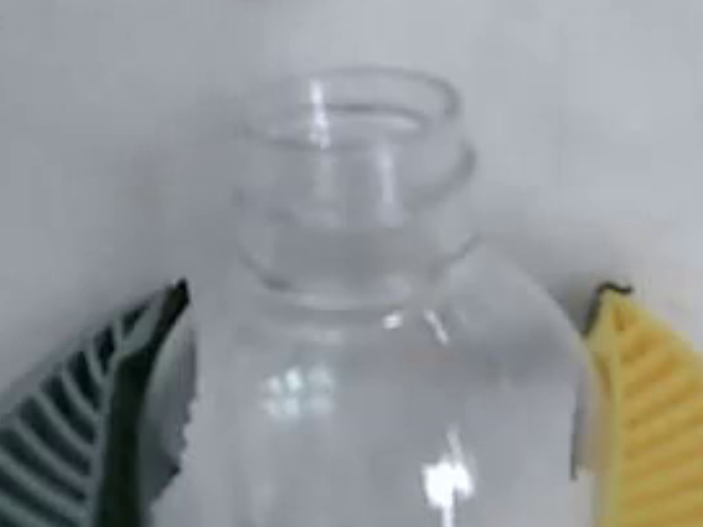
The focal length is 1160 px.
* **est. distance the point at (306, 112) to the point at (652, 117) (cm):** 3
* **est. distance the point at (425, 135) to the point at (546, 3) (cm):** 2
* **the point at (412, 86) distance from viewpoint (cm):** 11
* **distance camera to the point at (546, 3) (cm):** 11
* **the point at (652, 117) depth from viewpoint (cm):** 12
